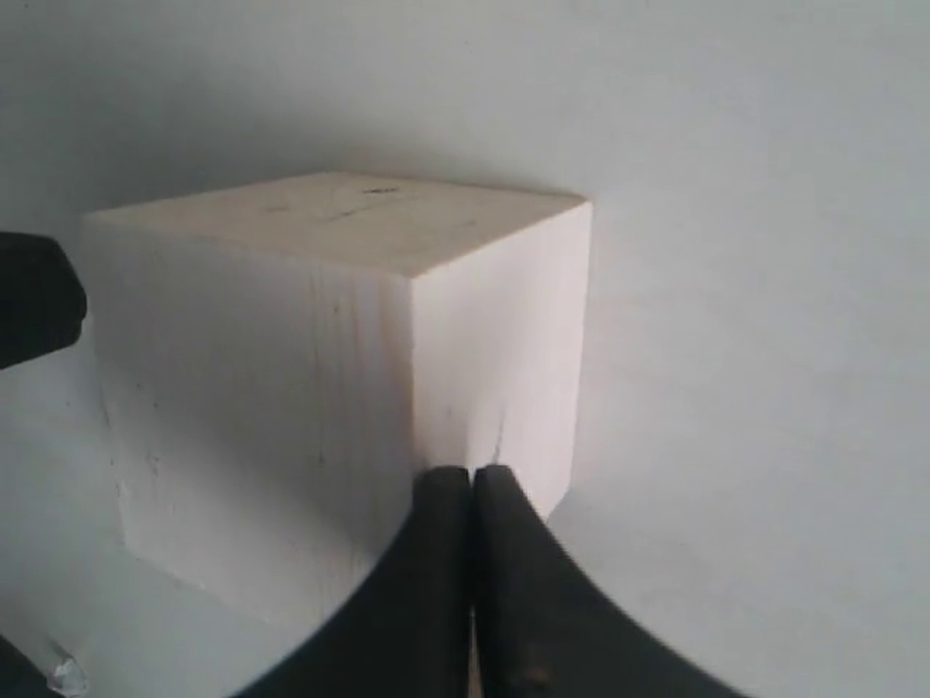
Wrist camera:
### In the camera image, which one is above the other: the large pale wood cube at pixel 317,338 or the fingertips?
The large pale wood cube at pixel 317,338 appears above the fingertips in the camera image.

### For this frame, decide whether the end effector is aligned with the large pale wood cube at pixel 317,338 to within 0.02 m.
no

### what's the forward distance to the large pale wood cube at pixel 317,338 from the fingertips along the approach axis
The remaining forward travel before the fingers are even with the large pale wood cube at pixel 317,338 is 0.9 cm.

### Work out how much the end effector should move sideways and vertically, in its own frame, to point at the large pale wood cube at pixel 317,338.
The sideways and vertical offset from the gripper's axis to the large pale wood cube at pixel 317,338 is 2.5 cm to the left and 3.0 cm up.

